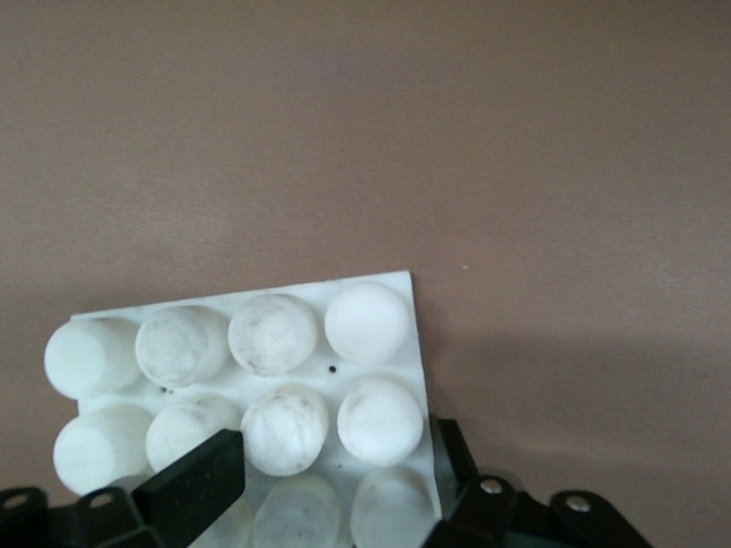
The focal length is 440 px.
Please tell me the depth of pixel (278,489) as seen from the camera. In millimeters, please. 147mm
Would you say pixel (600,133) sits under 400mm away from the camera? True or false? true
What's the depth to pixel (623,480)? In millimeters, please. 152mm
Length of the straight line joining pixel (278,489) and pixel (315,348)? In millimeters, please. 48mm
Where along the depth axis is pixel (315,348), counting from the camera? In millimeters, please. 152mm
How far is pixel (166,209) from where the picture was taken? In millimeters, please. 167mm
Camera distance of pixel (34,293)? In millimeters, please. 169mm
